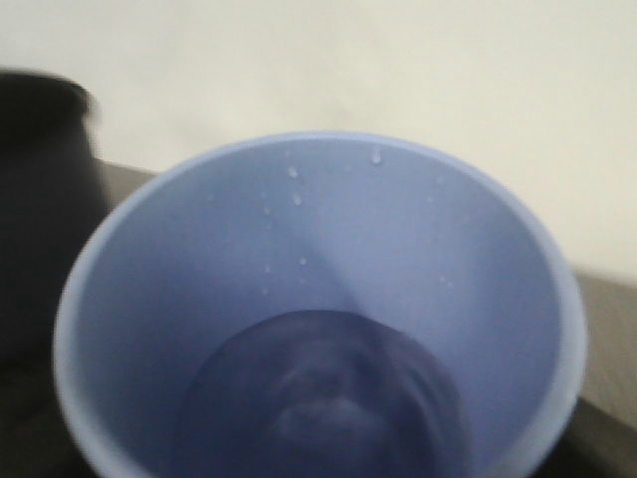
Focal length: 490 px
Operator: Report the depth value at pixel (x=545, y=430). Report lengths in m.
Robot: 0.07m.
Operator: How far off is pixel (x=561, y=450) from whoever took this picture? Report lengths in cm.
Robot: 7cm.
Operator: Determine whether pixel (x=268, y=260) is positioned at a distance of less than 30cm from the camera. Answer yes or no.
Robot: Yes.
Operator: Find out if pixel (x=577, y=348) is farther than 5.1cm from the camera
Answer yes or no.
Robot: Yes.
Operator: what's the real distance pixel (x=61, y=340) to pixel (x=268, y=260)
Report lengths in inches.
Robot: 2in.
